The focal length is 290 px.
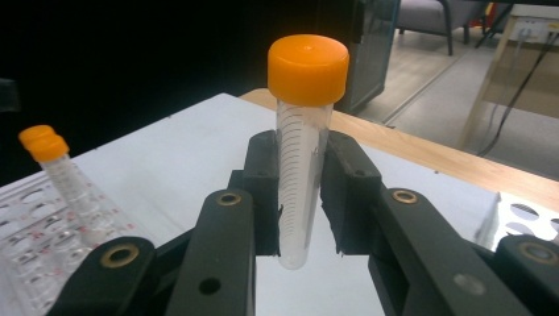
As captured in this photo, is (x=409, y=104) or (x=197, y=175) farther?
(x=409, y=104)

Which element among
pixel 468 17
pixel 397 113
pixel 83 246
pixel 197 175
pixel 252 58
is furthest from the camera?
pixel 468 17

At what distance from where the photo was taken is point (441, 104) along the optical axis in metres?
2.039

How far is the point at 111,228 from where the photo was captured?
0.208 m

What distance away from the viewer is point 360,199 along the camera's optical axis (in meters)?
0.077

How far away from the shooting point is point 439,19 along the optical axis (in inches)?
111.95

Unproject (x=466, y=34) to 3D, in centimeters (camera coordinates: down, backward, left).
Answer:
(-141.0, -324.8, -213.2)

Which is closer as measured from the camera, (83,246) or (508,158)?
(83,246)

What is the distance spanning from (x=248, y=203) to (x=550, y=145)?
2.141m

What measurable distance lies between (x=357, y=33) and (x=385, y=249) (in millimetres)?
1483

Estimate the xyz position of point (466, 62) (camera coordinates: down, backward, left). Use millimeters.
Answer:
(-933, -2773, -1819)

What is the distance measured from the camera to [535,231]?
192mm

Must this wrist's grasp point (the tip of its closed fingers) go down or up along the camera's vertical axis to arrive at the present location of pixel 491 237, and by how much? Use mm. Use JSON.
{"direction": "down", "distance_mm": 47}

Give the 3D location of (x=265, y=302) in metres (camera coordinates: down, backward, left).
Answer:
(0.117, -0.232, 0.011)

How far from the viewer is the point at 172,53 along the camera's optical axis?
3.299ft

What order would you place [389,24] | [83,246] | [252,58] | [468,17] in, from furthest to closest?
[468,17] > [389,24] > [252,58] > [83,246]

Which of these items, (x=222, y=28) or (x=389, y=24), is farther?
(x=389, y=24)

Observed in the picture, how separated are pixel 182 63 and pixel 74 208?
95.7 cm

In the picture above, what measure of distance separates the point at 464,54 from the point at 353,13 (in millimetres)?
2345

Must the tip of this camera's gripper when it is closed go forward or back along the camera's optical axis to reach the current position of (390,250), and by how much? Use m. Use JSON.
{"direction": "back", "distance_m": 0.042}

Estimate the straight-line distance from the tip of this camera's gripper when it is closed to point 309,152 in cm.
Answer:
3.3

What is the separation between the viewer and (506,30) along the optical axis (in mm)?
1137

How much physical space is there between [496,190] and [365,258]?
0.220 m

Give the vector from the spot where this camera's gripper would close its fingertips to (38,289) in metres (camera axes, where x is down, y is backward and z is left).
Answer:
(0.073, -0.061, 0.155)

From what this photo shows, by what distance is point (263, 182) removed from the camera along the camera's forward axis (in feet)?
0.248

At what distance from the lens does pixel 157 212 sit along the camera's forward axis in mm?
315

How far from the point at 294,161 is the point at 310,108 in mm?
19
